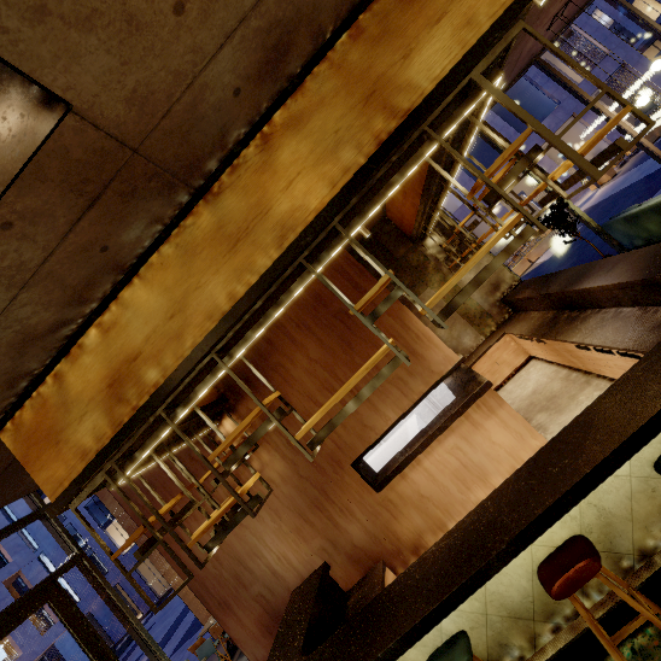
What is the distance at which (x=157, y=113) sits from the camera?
2268mm

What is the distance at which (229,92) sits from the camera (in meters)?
2.58

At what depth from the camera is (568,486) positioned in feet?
8.28

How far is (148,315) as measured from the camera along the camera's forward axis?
3.29 meters

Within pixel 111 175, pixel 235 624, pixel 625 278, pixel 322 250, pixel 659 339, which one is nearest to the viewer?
pixel 111 175

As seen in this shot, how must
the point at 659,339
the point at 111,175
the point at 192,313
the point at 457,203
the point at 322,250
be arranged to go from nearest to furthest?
the point at 111,175 < the point at 192,313 < the point at 322,250 < the point at 659,339 < the point at 457,203

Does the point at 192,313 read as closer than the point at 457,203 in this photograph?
Yes

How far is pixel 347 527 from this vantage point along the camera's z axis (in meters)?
5.81

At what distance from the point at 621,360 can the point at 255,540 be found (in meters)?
5.52

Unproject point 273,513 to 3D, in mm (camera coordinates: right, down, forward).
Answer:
(-879, 2755, 5978)

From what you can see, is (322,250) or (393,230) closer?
(322,250)

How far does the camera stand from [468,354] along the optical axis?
9299 mm

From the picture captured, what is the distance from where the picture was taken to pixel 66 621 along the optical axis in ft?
18.7

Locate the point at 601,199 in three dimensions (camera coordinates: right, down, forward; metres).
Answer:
(12.79, -6.24, 18.32)

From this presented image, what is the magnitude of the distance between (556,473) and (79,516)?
3962mm

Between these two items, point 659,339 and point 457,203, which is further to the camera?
point 457,203

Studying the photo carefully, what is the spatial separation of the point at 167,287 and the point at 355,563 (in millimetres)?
4870

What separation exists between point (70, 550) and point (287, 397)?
4.56 metres

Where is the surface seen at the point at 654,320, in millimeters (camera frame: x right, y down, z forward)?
(3333, -118, 4069)

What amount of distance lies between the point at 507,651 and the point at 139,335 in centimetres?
384

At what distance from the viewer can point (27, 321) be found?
2.79 metres

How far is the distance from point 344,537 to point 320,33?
607cm

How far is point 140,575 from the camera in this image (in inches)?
1332
